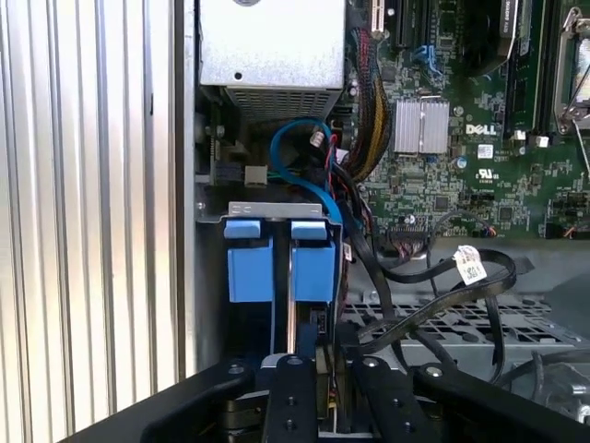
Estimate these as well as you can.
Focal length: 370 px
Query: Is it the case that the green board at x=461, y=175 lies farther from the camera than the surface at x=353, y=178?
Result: yes
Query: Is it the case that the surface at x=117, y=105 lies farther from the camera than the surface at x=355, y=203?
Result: yes
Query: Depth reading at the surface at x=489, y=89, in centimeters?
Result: 30.0
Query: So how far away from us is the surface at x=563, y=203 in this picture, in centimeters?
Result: 31.3
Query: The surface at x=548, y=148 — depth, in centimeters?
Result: 30.7
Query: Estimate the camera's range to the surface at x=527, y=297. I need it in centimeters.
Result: 33.2
